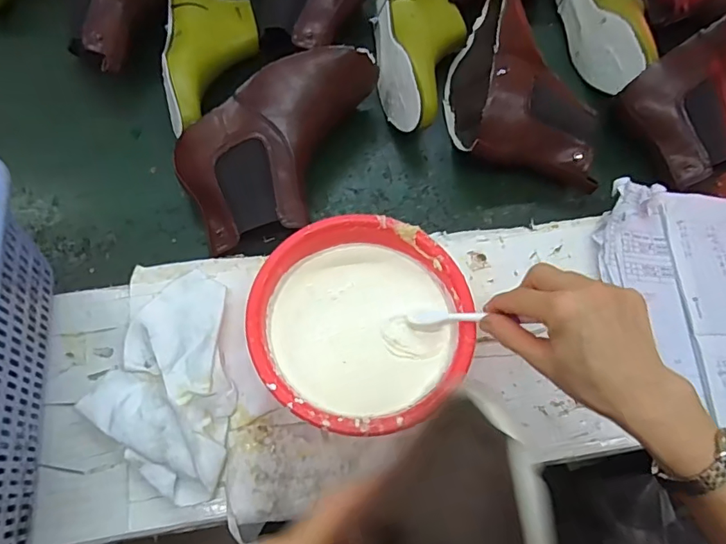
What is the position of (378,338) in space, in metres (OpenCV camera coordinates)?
(0.014, 0.060, 0.436)

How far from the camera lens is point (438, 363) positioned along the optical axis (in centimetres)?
42.6

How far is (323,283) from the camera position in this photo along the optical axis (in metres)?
0.45

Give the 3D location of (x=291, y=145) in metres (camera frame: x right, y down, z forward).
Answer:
(-0.078, -0.136, 0.527)

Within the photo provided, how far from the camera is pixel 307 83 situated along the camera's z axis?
0.53m

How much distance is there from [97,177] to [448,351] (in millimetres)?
477

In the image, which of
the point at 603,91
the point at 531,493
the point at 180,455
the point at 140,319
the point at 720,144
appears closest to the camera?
the point at 531,493

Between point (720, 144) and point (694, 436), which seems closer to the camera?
point (694, 436)

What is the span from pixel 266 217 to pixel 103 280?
19.6cm

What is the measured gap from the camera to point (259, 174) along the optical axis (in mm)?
518

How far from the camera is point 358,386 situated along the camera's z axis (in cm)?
42.3

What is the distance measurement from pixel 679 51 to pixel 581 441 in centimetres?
45.6

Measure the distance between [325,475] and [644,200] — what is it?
0.44 m

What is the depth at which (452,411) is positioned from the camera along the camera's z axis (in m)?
0.29

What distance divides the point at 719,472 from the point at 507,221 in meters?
0.34

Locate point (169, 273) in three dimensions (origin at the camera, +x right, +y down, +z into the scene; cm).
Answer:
(-19.8, 0.2, 49.3)

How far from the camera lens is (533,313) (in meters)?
0.36

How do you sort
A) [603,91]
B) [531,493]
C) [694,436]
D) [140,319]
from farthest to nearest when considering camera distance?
[603,91]
[140,319]
[694,436]
[531,493]

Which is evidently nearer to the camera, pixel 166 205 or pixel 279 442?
pixel 279 442

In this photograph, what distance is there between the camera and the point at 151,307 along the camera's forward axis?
18.62 inches

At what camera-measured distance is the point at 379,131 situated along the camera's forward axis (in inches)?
24.92

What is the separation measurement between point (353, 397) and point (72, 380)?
0.27m
